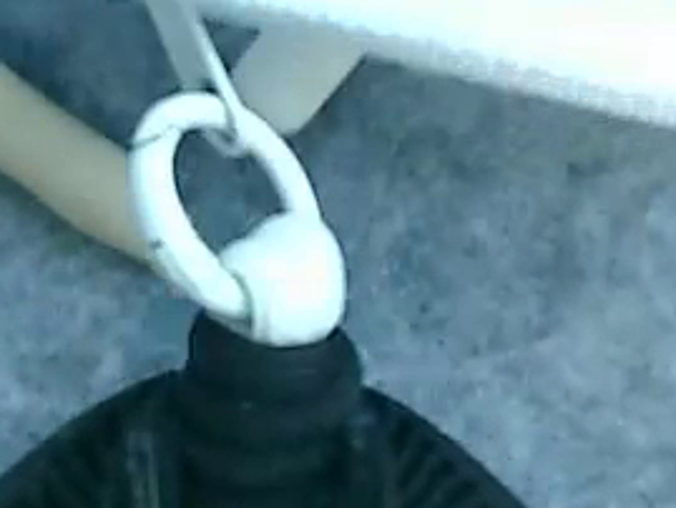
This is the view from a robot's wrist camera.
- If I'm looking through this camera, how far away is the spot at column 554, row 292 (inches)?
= 6
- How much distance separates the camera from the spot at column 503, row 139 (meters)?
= 0.14
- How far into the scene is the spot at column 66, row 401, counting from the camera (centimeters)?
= 15
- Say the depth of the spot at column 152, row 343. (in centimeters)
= 15
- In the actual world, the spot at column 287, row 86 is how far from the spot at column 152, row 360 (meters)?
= 0.04
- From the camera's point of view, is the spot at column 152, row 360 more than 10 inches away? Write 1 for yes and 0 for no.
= 0
